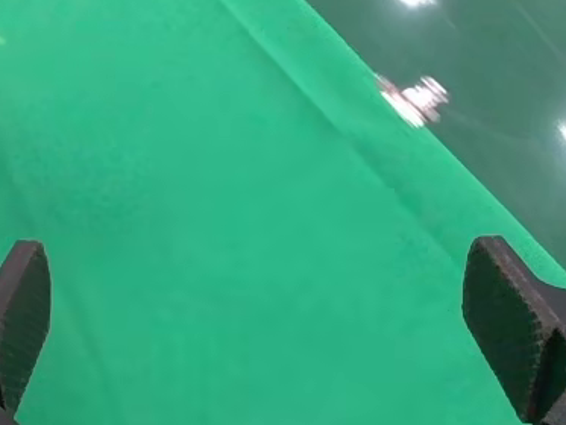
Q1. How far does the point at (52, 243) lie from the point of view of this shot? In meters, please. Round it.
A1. 0.59 m

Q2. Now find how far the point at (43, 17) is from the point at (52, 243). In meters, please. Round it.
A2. 0.35 m

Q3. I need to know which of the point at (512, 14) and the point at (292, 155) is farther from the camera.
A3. The point at (512, 14)

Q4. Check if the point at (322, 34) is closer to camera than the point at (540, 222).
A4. No

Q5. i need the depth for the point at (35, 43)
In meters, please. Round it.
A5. 0.77 m

